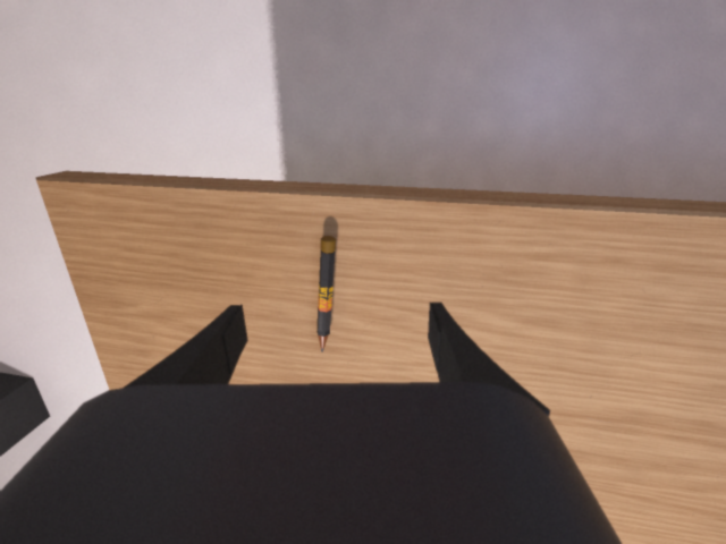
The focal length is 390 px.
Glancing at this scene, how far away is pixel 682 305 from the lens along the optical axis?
0.757 ft

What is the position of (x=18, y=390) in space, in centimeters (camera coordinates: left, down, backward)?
(128.9, 44.4, -147.5)

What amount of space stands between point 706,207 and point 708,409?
134 mm

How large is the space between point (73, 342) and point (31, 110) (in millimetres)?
778

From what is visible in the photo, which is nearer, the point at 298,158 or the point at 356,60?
the point at 356,60

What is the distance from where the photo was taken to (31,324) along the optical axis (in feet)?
4.598

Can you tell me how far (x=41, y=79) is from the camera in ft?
3.281

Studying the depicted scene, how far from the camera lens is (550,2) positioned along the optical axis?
719mm

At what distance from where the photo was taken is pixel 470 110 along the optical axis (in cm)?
82.0

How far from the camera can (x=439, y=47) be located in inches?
30.91

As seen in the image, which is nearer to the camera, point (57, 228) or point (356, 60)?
point (57, 228)

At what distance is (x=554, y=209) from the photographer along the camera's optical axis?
8.81 inches

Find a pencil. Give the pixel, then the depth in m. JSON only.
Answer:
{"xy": [326, 288], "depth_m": 0.267}

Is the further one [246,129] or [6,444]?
[6,444]

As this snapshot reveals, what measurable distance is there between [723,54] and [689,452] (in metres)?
0.783

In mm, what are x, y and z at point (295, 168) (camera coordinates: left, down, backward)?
(163, -251, -953)

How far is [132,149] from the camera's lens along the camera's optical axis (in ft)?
3.366

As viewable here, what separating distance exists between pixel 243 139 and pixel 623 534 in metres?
0.966
